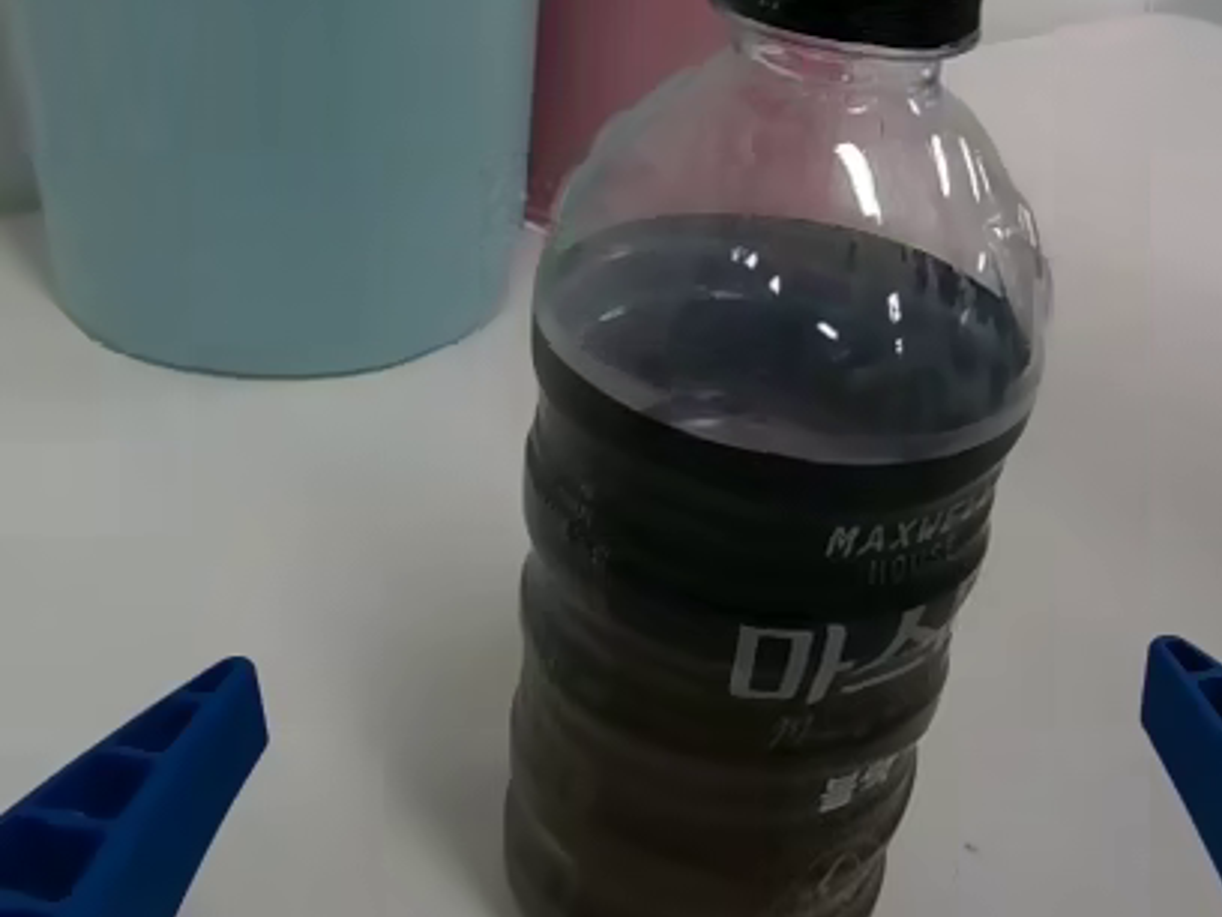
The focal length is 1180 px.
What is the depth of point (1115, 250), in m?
0.50
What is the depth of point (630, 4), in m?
0.40
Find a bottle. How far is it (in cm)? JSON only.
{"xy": [786, 361], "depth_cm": 13.3}
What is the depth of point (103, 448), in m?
0.31
